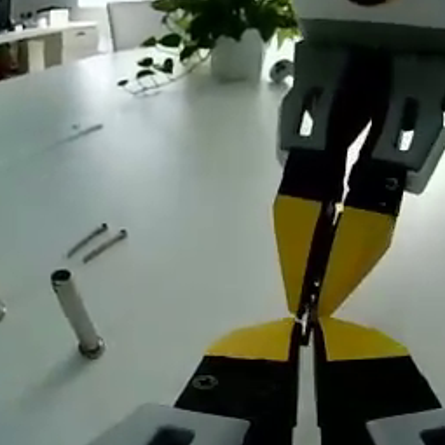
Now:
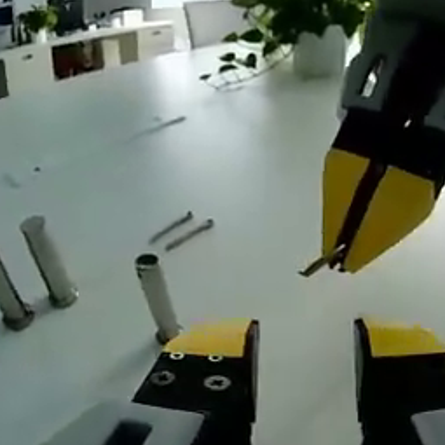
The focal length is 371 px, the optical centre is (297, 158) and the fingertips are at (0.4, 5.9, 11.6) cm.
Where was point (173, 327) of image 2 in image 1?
[94, 339]
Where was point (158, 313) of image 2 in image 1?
[77, 326]
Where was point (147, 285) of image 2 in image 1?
[63, 300]
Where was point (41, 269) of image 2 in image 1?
out of view
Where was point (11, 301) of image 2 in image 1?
out of view
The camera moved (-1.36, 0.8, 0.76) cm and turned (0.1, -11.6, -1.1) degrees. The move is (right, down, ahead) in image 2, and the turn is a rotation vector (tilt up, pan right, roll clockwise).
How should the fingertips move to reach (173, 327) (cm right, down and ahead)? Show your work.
Same point in image 1: (94, 339)
Lens distortion: too large to triangulate
Estimated depth ~ 19.0 cm
Right of the camera ~ -7.2 cm
Down from the camera ~ 9.8 cm
From the fingertips = (right, down, depth) - fingertips = (-7.2, 9.8, 19.0) - (0.4, 5.9, 11.6) = (-7.6, 3.9, 7.4) cm
Would closing now pinch that exact spot? no
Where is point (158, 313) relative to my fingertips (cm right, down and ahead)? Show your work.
Same point in image 1: (77, 326)
Lens distortion: too large to triangulate
Estimated depth ~ 18.2 cm
Right of the camera ~ -7.7 cm
Down from the camera ~ 8.6 cm
From the fingertips = (right, down, depth) - fingertips = (-7.7, 8.6, 18.2) - (0.4, 5.9, 11.6) = (-8.1, 2.7, 6.6) cm
Would closing now pinch that exact spot? no
